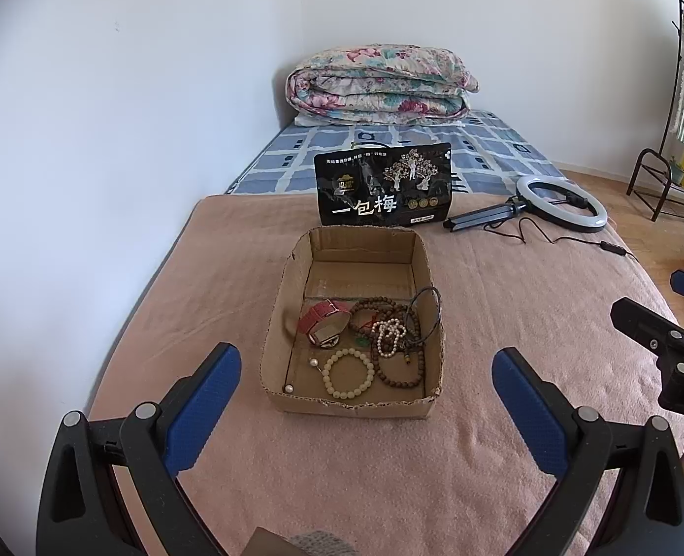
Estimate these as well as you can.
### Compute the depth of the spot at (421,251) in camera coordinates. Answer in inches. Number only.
15

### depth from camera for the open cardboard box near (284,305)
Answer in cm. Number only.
36

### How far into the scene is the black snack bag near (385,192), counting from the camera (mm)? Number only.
490

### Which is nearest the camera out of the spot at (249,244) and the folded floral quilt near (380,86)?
spot at (249,244)

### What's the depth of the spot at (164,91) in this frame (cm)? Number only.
43

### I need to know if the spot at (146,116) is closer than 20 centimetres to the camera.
No

